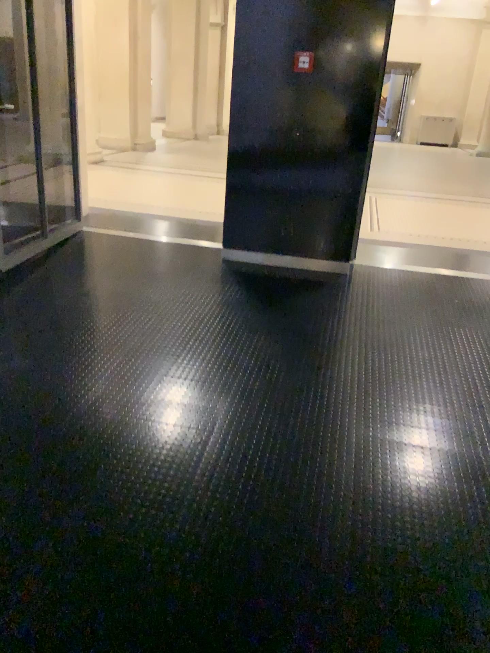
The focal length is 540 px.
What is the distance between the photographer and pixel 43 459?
2.13m

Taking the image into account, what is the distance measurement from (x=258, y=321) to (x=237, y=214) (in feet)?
4.07

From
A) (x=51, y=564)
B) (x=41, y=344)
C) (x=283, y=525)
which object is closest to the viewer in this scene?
(x=51, y=564)

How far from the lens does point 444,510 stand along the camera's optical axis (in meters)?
2.02

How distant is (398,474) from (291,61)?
2.87 meters

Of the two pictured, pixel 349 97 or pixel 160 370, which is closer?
pixel 160 370

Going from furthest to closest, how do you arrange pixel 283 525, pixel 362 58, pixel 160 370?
pixel 362 58 → pixel 160 370 → pixel 283 525

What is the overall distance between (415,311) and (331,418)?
1452mm

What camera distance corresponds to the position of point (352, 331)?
331cm

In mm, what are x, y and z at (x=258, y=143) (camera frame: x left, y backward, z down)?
(-102, -4020, -1307)

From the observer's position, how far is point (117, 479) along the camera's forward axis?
206 cm

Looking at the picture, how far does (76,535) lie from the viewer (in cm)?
180

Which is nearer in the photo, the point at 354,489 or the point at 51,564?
the point at 51,564

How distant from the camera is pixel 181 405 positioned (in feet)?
8.24

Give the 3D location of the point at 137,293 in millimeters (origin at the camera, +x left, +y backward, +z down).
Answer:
(715, -3654, -175)

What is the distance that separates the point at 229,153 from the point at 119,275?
1.23m

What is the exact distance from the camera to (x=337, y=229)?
14.0 feet

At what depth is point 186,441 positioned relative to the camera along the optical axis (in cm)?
229

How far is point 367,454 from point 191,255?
2.59 metres

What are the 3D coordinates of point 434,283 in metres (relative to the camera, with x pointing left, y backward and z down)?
(-1.47, -4.21, -0.28)

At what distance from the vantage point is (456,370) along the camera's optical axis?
2961 millimetres

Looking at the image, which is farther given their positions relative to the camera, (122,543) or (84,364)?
(84,364)

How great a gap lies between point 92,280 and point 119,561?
244 cm
